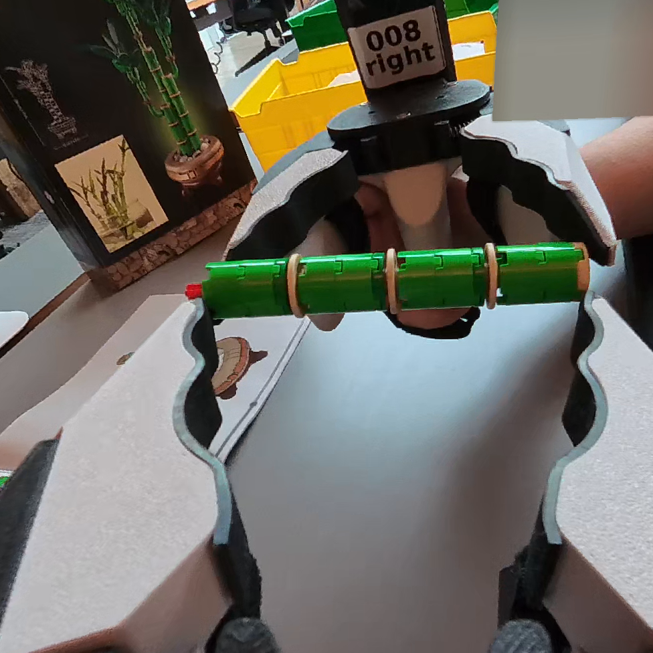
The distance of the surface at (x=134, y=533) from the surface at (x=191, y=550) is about 0.9 cm.
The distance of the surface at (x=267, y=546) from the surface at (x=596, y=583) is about 22.8 cm.
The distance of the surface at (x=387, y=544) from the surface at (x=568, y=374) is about 14.2 cm.
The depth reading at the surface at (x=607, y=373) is 9.4 cm.
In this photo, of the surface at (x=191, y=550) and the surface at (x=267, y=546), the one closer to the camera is the surface at (x=191, y=550).
